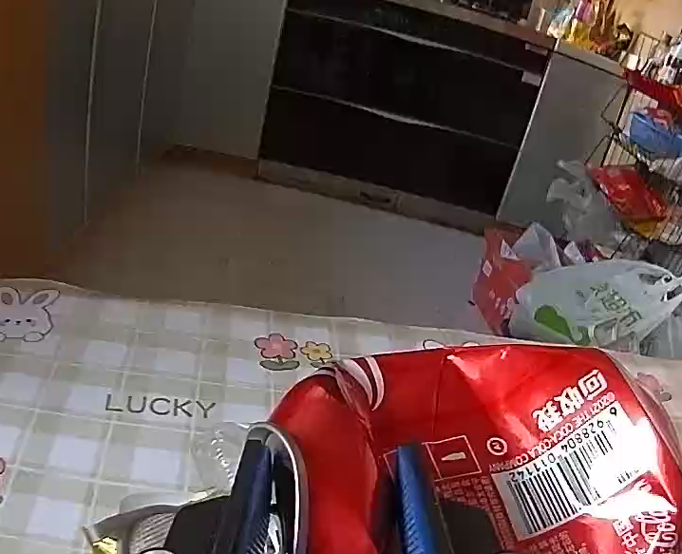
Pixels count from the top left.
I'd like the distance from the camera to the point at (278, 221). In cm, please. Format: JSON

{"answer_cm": 190.2}

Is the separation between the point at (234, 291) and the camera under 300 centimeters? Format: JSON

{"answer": true}

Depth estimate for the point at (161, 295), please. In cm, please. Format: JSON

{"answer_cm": 141.2}

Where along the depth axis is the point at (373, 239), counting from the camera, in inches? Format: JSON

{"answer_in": 76.8}

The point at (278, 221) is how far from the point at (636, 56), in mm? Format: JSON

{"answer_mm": 1405}

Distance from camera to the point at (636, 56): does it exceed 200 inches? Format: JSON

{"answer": false}

